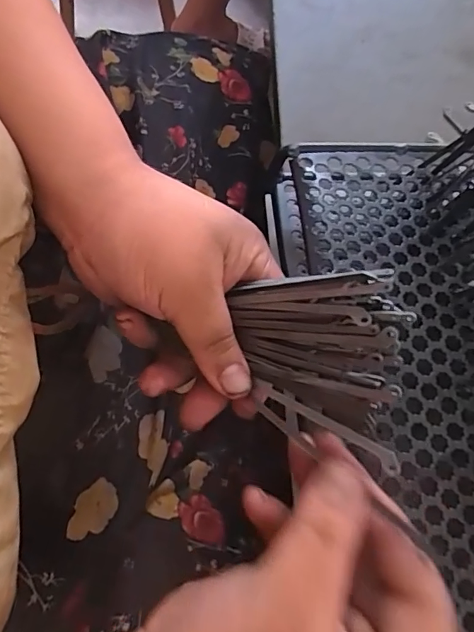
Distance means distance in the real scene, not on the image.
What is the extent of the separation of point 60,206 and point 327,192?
156 millimetres

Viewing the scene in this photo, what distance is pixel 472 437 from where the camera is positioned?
261mm

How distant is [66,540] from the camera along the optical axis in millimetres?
288

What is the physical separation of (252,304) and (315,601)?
0.108m

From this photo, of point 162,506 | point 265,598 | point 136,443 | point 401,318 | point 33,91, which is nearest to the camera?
point 265,598

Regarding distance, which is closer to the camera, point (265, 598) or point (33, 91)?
point (265, 598)

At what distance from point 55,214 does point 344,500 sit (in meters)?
0.169

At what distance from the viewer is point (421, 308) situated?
0.274m

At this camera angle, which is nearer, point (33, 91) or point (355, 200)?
point (33, 91)

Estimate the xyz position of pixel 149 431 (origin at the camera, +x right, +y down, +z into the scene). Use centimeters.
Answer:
(-6.6, 7.8, 34.9)

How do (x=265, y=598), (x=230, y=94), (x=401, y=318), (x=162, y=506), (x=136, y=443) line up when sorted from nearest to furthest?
(x=265, y=598) < (x=401, y=318) < (x=136, y=443) < (x=162, y=506) < (x=230, y=94)

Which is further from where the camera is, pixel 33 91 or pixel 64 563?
pixel 64 563

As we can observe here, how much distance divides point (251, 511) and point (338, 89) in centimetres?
35.0

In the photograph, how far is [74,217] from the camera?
0.208m

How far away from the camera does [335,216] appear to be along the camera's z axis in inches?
10.98

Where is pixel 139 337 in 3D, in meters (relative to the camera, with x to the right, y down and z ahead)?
(-0.050, 0.009, 0.237)

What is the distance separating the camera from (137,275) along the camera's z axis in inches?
7.85

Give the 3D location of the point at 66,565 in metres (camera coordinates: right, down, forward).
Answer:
(-0.103, 0.143, 0.291)

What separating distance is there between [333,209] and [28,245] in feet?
0.560

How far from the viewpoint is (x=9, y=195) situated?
18.6 centimetres

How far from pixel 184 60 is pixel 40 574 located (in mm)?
440

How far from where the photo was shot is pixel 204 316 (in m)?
0.208

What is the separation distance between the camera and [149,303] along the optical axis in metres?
0.207
